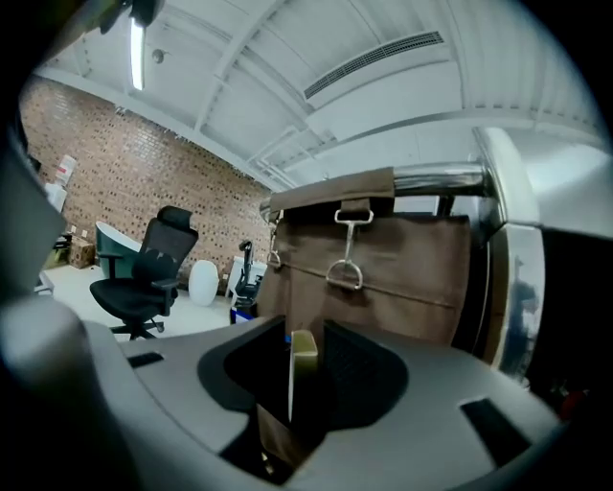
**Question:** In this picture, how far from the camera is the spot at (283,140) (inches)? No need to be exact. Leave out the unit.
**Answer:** 74

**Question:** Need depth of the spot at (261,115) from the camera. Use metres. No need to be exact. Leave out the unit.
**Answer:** 1.64

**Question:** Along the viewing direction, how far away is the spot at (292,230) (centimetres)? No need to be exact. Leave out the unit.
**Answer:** 18

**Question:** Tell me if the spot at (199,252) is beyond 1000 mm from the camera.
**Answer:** yes

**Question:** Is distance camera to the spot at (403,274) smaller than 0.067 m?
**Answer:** no

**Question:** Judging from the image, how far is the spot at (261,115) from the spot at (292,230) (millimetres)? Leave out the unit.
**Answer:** 2441

